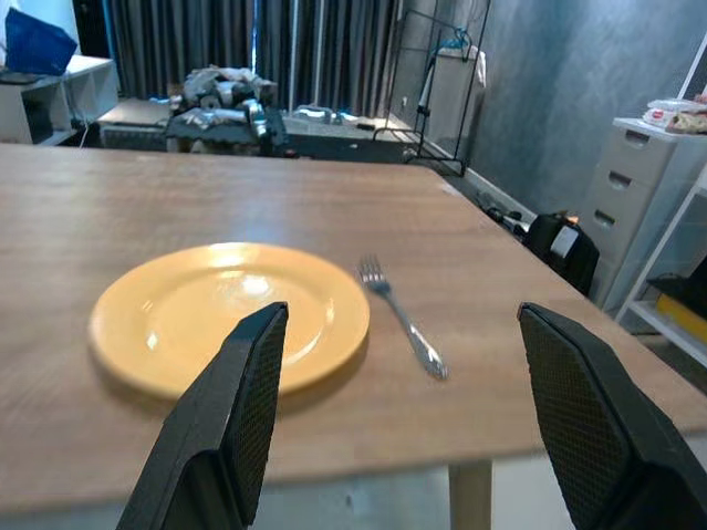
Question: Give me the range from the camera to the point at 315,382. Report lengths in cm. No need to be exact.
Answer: 29

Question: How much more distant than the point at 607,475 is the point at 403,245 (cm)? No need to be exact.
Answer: 46

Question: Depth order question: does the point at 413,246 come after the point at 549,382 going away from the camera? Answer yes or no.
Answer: yes

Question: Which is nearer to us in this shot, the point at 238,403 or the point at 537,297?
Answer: point at 238,403

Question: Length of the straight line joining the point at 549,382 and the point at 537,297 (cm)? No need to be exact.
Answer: 38

